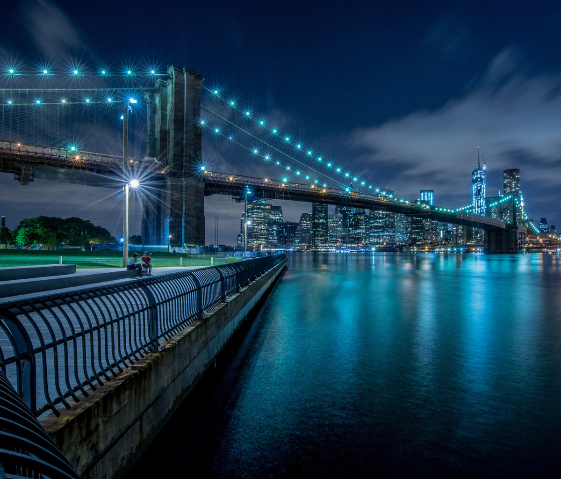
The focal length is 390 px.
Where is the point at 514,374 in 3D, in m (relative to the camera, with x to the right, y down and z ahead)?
(4.36, 2.52, 7.21)

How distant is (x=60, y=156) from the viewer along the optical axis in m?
52.1

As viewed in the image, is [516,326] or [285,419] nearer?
[285,419]

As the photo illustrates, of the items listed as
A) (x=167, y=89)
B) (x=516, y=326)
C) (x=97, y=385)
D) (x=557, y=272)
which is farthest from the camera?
(x=167, y=89)

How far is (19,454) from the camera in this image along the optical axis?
1.21 meters

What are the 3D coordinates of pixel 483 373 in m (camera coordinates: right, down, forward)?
(3.82, 2.52, 7.29)

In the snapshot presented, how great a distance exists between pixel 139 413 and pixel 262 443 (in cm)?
155

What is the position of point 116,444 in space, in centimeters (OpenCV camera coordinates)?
(-162, 202, 383)

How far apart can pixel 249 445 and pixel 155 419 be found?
49.2 inches

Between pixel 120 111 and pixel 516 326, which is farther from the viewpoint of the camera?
pixel 120 111

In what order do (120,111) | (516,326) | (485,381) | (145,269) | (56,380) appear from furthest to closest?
1. (120,111)
2. (145,269)
3. (516,326)
4. (485,381)
5. (56,380)

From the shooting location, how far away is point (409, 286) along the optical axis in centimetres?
2317

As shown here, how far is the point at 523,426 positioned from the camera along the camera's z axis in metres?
5.17

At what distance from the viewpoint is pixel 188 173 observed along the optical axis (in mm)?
50188

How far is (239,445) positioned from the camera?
4781mm

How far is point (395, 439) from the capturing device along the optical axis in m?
4.82

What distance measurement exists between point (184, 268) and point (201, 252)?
22.1m

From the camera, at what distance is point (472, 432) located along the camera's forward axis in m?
5.02

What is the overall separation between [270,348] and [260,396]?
116 inches

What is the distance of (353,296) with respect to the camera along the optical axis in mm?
18562

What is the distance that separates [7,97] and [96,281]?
65.0 meters

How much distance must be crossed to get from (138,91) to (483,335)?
62.8m

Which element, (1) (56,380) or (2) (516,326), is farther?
(2) (516,326)
